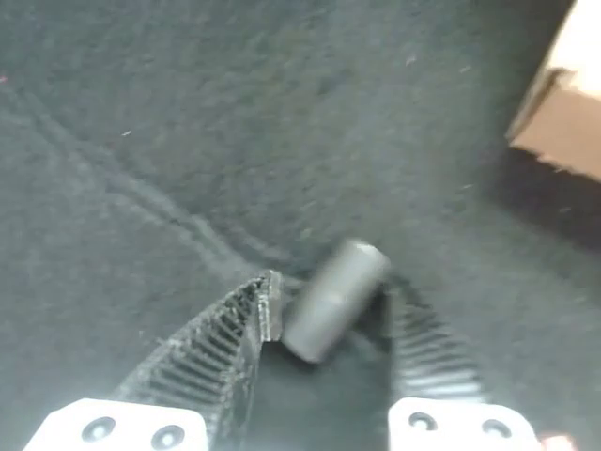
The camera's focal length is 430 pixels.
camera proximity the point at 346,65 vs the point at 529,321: The point at 529,321
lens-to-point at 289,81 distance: 156 millimeters
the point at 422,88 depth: 145 millimeters
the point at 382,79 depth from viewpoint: 149 millimeters
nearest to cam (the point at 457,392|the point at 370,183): The point at 457,392
